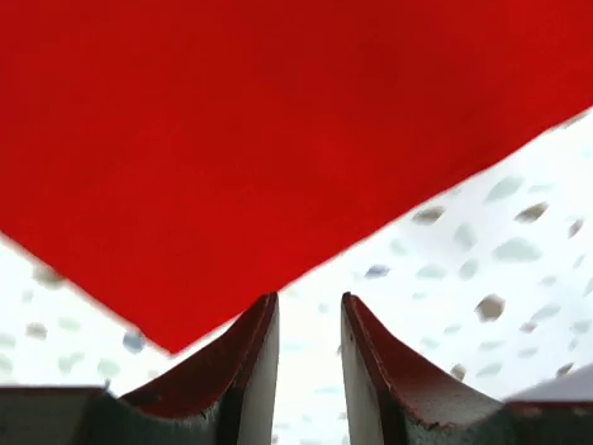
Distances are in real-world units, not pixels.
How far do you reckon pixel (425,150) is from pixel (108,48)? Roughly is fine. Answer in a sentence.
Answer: The vector from pixel (425,150) to pixel (108,48) has a length of 130 mm.
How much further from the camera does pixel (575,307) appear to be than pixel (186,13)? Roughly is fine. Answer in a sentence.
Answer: Along the viewing axis, pixel (575,307) lies beyond pixel (186,13) by 89 mm.
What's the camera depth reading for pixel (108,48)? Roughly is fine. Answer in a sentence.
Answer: Seen from the camera, pixel (108,48) lies at a depth of 187 mm.
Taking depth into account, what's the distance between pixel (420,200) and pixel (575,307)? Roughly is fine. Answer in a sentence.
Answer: Taking depth into account, pixel (420,200) and pixel (575,307) are 121 mm apart.
